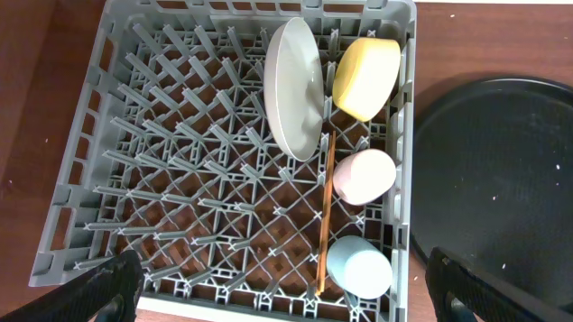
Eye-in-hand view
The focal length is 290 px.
Input: I'm wondering how far the pale plate at (295,88) is from the rack at (179,179).
Output: approx. 24.3 centimeters
Input: Give me the range from the camera to the rack at (179,179).
Output: approx. 48.7 centimeters
Input: I need the actual distance from the spot at (13,54) to the spot at (493,175), not the on-screen one.
Output: approx. 86.6 centimeters
Input: Which of the spot at (106,276) and the spot at (493,175) is at the front, depth-wise?
Output: the spot at (106,276)
Input: Work out how far the pale plate at (295,88) is from the camera's viewpoint.
Output: approx. 42.8 centimeters
Input: please estimate depth for the spot at (240,136)
Output: approx. 49.3 centimeters
Input: Need the farther of the spot at (422,24) and the spot at (506,248) from the camera.
Output: the spot at (422,24)
Input: Let me know whether the spot at (135,60) is farther from the camera than 20 centimeters. Reply YES or NO.
Output: YES
